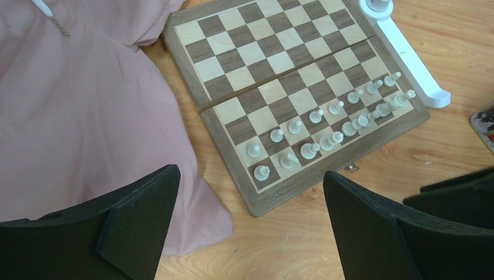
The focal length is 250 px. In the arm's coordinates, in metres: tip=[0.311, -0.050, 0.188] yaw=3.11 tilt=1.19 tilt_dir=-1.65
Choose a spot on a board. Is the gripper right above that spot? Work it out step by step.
Board: pixel (256, 91)
Where the gripper would land: (234, 200)
Offset right in the picture: about 0.021 m
Offset up in the picture: about 0.135 m
Picture right, in the arm's axes = (cos(yaw), sin(yaw)) = (cos(3.11), sin(3.11)) = (-1.000, 0.032)
Picture up, in the arm's axes = (-sin(yaw), cos(yaw)) = (-0.032, -1.000)
Move = offset right * picture right + offset up * picture up = 0.021 * (-1.000, 0.032) + 0.135 * (-0.032, -1.000) = (-0.025, -0.134) m
Goal = tip + move = (0.311, -0.050) + (-0.025, -0.134) = (0.286, -0.184) m
Length of the move = sqrt((-0.025)^2 + (-0.134)^2) = 0.136 m
Lined up (within 0.02 m)? 0.136 >= 0.02, so no
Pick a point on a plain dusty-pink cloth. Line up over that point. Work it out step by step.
Plain dusty-pink cloth: pixel (93, 131)
Where the gripper would land: (234, 200)
Offset right in the picture: about -0.144 m
Offset up in the picture: about 0.054 m
Picture right, in the arm's axes = (cos(yaw), sin(yaw)) = (cos(3.11), sin(3.11)) = (-1.000, 0.032)
Picture up, in the arm's axes = (-sin(yaw), cos(yaw)) = (-0.032, -1.000)
Move = offset right * picture right + offset up * picture up = -0.144 * (-1.000, 0.032) + 0.054 * (-0.032, -1.000) = (0.142, -0.059) m
Goal = tip + move = (0.311, -0.050) + (0.142, -0.059) = (0.453, -0.109) m
Length of the move = sqrt(0.142^2 + (-0.059)^2) = 0.154 m
Lined up before moving (within 0.02 m)? 0.154 >= 0.02, so no
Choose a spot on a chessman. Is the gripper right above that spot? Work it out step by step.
Chessman: pixel (331, 140)
Where the gripper would land: (234, 200)
Offset right in the picture: about 0.106 m
Offset up in the picture: about 0.065 m
Picture right, in the arm's axes = (cos(yaw), sin(yaw)) = (cos(3.11), sin(3.11)) = (-1.000, 0.032)
Picture up, in the arm's axes = (-sin(yaw), cos(yaw)) = (-0.032, -1.000)
Move = offset right * picture right + offset up * picture up = 0.106 * (-1.000, 0.032) + 0.065 * (-0.032, -1.000) = (-0.108, -0.062) m
Goal = tip + move = (0.311, -0.050) + (-0.108, -0.062) = (0.203, -0.112) m
Length of the move = sqrt((-0.108)^2 + (-0.062)^2) = 0.125 m
Lined up (within 0.02 m)? 0.125 >= 0.02, so no
